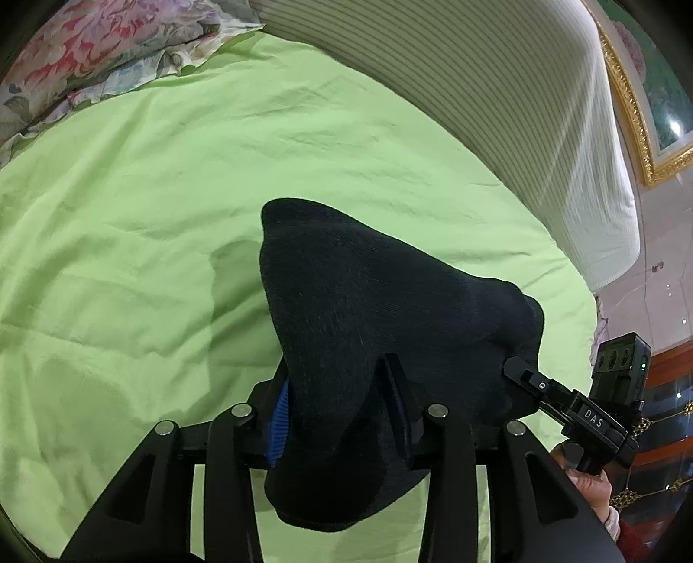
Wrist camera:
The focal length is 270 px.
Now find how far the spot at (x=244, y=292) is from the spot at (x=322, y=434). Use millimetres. 100 mm
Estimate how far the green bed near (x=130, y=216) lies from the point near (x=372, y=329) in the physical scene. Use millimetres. 156 mm
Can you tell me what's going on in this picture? A black gripper is holding a piece of dark fabric over a light green sheet, with a floral cushion and a striped padded piece behind it, while a second handheld gripper reaches in from the right.
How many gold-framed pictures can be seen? There is one, partly visible in the top right corner.
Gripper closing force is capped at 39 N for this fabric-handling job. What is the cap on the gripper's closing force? The closing force is capped at 39 N.
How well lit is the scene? Fairly bright, with soft shadows
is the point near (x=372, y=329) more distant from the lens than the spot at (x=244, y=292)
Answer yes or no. no
